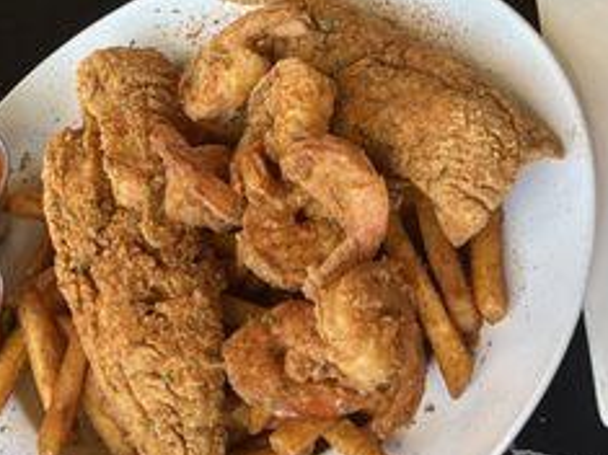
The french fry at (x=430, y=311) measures 1.0 cm across.
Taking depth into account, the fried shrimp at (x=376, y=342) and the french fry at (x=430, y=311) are 3.2 cm apart.
